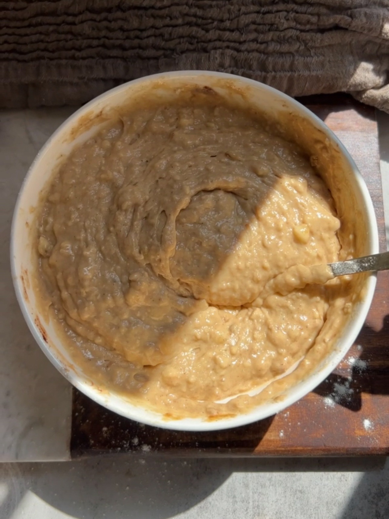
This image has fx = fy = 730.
Input: Tell me if the white ceramic bowl located at <75, 138> would slide into a 40 cm opening without touching the sides. Yes or no?
Output: Yes.
Input: Tell me if the bowl rim located at <256, 410> would slide into a 13 cm opening without touching the sides. Yes or no?
Output: No.
